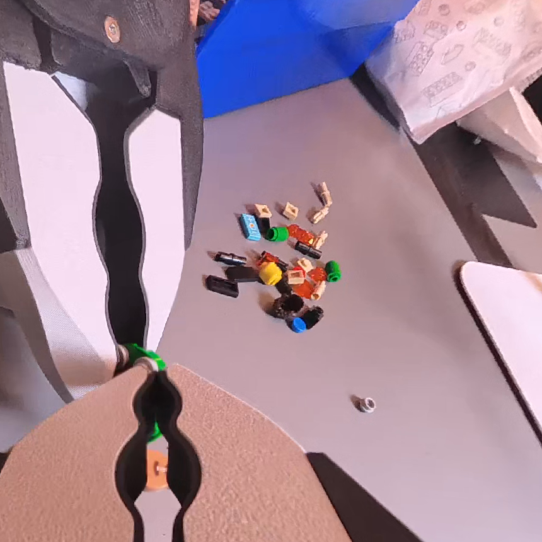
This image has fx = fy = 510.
Measure the lone grey stud at pixel (365, 403) to the surface at (534, 230), straight line. Give it in m. Just the number.
Answer: 0.357
Would you say the surface at (159, 148) sits under 0.071 meters away from the camera? (Y/N)
Answer: N.
What distance is the surface at (505, 294) from the camera at, in m? Just the number.
Answer: 0.421
Depth estimate for the lone grey stud at pixel (365, 403), please. Give it in m. Just the number.
Answer: 0.258
Work out how far the surface at (505, 294) is from the surface at (432, 74). Give it in m. Just the number.
Answer: 0.192
What's the camera depth reading for the surface at (249, 368), in m? Just the number.
Answer: 0.234
